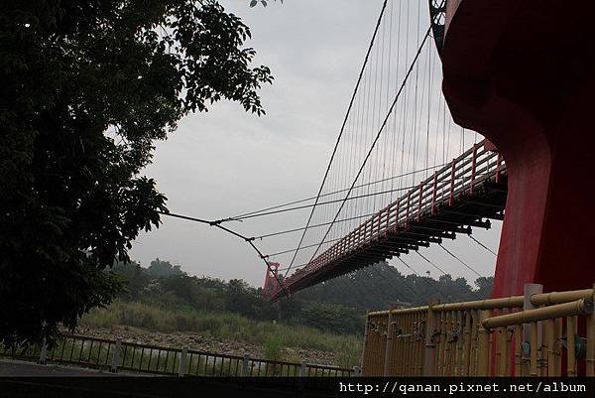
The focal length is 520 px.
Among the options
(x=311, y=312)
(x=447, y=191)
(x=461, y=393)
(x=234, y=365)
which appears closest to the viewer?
(x=461, y=393)

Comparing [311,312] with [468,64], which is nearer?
[468,64]

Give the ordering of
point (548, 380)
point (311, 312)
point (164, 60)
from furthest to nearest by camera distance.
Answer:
point (311, 312) > point (164, 60) > point (548, 380)

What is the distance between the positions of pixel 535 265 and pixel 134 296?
53.8 m

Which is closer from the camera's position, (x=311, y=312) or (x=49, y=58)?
(x=49, y=58)

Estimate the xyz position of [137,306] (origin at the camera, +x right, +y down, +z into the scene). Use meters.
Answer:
(-12.27, 8.21, 39.75)

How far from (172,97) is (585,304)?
16.1 ft

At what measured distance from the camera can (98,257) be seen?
5.57 metres

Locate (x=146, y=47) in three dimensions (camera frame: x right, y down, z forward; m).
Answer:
(-2.02, -2.03, 6.94)

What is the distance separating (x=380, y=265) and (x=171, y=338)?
48.5 m

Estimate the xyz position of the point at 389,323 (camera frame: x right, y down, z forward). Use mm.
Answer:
(1080, 1460, 6109)

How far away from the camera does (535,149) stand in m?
6.71

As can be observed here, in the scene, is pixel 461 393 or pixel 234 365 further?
pixel 234 365

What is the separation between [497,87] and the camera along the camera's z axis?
6383 millimetres

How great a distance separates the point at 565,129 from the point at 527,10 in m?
1.83

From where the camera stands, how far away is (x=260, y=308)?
203ft

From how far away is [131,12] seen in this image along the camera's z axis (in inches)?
290

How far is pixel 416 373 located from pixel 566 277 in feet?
8.39

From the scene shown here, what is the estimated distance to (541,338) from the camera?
2.49m

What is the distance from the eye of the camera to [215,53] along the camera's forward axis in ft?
19.7

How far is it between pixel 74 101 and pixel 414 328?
4.69 meters

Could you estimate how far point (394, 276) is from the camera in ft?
258

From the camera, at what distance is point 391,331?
237 inches
